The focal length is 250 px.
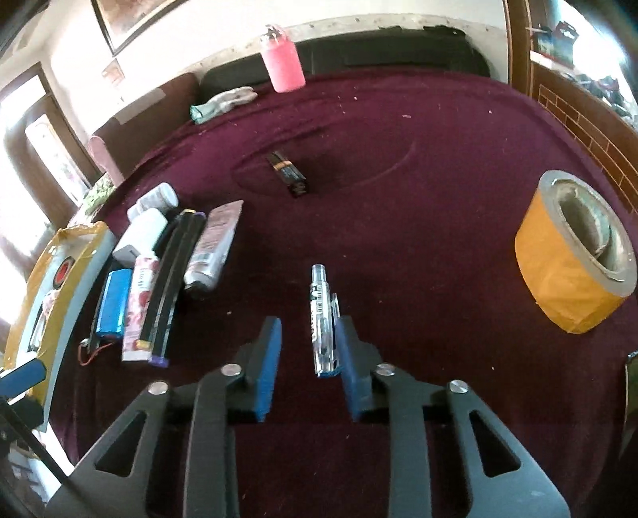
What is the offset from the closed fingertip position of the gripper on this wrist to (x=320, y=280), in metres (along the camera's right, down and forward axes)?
(0.007, -0.026, 0.015)

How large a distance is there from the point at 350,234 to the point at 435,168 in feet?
0.37

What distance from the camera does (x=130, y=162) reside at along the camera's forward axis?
41.20 inches

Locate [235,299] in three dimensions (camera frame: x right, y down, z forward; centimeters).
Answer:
(-4.9, 2.5, 16.1)

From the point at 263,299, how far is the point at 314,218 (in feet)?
0.24

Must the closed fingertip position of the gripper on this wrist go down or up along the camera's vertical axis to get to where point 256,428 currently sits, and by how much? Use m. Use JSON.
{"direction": "down", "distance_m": 0.052}

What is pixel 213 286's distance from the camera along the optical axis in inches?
6.36

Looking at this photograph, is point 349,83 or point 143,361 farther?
point 349,83

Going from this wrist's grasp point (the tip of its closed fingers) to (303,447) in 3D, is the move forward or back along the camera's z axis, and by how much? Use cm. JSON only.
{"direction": "back", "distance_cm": 3.2}

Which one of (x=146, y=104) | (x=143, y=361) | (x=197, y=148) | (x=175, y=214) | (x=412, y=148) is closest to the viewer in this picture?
(x=143, y=361)

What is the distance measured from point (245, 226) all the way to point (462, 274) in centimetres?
17.1

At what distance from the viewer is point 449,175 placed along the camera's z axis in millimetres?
185

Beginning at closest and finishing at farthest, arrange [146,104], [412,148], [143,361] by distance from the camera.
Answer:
1. [143,361]
2. [412,148]
3. [146,104]

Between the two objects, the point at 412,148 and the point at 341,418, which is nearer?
the point at 341,418

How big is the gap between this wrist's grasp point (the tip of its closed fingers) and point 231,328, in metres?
0.05

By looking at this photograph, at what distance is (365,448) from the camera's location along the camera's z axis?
9.0 centimetres

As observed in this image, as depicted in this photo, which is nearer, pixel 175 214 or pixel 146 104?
pixel 175 214

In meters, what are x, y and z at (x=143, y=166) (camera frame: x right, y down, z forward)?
(-0.338, -0.199, 0.400)

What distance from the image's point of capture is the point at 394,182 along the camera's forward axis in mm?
194

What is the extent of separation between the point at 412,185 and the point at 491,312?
0.400 feet

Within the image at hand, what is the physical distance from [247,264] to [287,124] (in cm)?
25.5

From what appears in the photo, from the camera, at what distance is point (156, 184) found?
1.088ft

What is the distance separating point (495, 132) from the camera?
0.21 metres

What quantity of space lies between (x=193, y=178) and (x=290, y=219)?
192 mm

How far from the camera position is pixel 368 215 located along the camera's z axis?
177 millimetres

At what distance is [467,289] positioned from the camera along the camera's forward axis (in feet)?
0.41

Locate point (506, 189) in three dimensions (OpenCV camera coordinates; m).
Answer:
(0.179, -0.066, 0.160)
